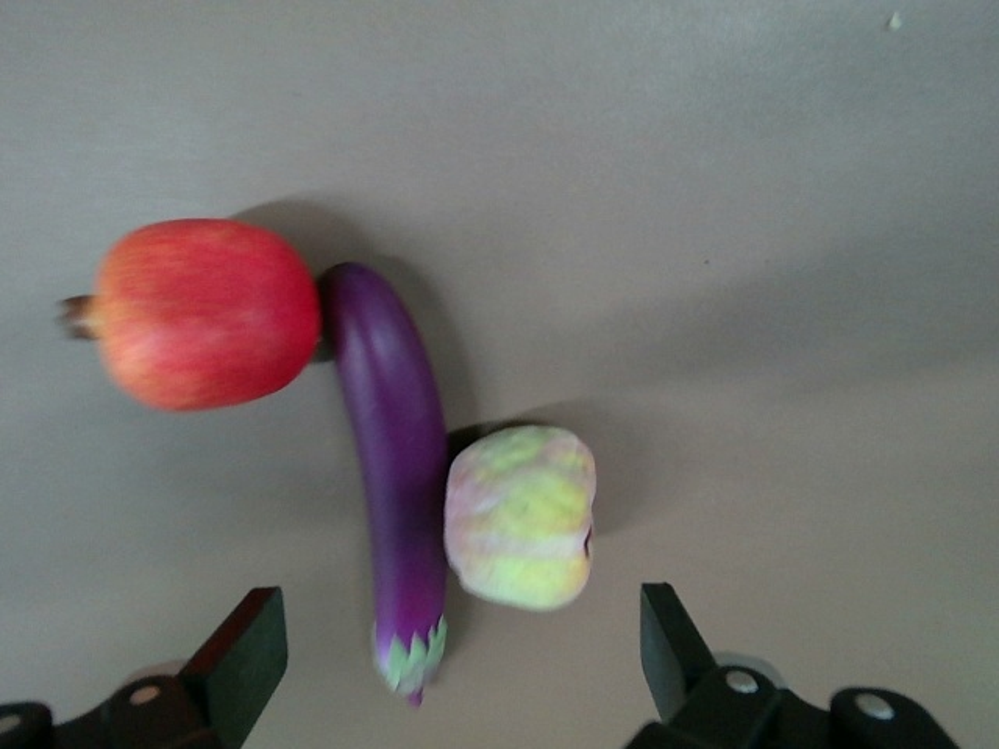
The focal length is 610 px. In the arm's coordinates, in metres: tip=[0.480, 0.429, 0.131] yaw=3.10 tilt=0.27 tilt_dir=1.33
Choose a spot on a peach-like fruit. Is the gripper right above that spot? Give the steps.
Peach-like fruit: at (520, 515)
Where the gripper would land: (491, 403)
Offset right in the image ≈ 0.014 m
Offset up in the image ≈ -0.023 m
Image right, in the arm's axes = (cos(yaw), sin(yaw)) = (cos(3.10), sin(3.10)) = (-0.999, 0.042)
Image up, in the arm's axes = (-sin(yaw), cos(yaw)) = (-0.042, -0.999)
Move = offset right * image right + offset up * image up = 0.014 * (-0.999, 0.042) + (-0.023) * (-0.042, -0.999) = (-0.013, 0.024) m
New position = tip + move = (0.480, 0.429) + (-0.013, 0.024) = (0.467, 0.453) m
Distance to move = sqrt((-0.013)^2 + 0.024^2) = 0.027 m
Lined up (within 0.02 m)? 0.027 >= 0.02, so no
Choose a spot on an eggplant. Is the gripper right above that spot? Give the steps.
Eggplant: at (391, 451)
Where the gripper would land: (491, 403)
Offset right in the image ≈ -0.041 m
Offset up in the image ≈ -0.008 m
Image right, in the arm's axes = (cos(yaw), sin(yaw)) = (cos(3.10), sin(3.10)) = (-0.999, 0.042)
Image up, in the arm's axes = (-sin(yaw), cos(yaw)) = (-0.042, -0.999)
Move = offset right * image right + offset up * image up = -0.041 * (-0.999, 0.042) + (-0.008) * (-0.042, -0.999) = (0.041, 0.006) m
New position = tip + move = (0.480, 0.429) + (0.041, 0.006) = (0.521, 0.435) m
Distance to move = sqrt(0.041^2 + 0.006^2) = 0.041 m
Lined up (within 0.02 m)? 0.041 >= 0.02, so no
